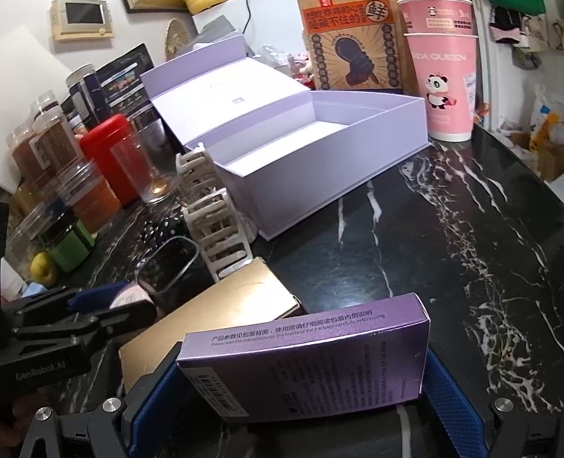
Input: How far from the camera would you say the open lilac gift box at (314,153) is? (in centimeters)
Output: About 21.9 centimeters
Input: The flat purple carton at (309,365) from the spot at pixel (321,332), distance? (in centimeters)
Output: About 1.3 centimeters
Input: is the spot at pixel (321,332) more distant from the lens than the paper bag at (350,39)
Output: No
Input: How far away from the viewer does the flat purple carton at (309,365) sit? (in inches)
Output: About 3.4 inches
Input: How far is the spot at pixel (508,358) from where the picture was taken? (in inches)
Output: About 3.7 inches
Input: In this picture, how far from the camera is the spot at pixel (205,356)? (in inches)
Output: About 3.4 inches
